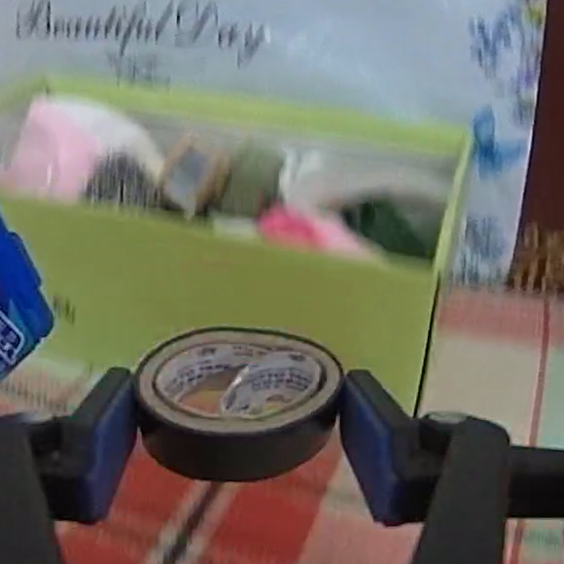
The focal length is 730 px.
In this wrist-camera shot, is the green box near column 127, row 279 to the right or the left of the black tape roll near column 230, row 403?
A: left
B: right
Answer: A
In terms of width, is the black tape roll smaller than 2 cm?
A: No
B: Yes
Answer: A
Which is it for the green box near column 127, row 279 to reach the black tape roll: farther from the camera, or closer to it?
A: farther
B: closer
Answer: B
